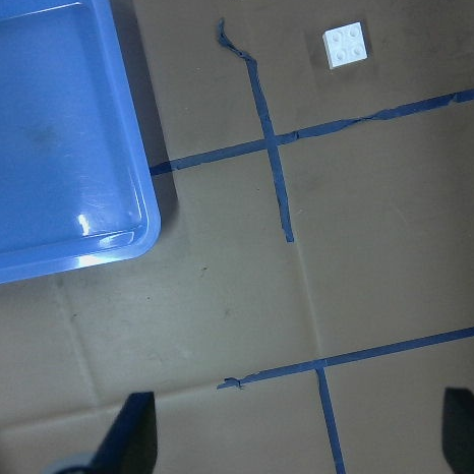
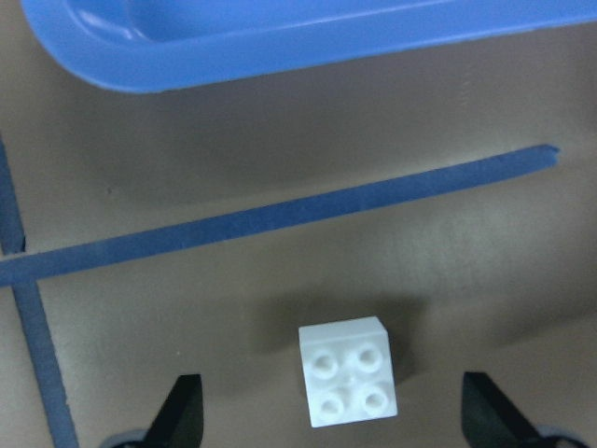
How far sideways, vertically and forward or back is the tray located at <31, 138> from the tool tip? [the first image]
left: 238 millimetres, then up: 119 millimetres, then forward: 310 millimetres

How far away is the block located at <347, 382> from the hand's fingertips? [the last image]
6 millimetres

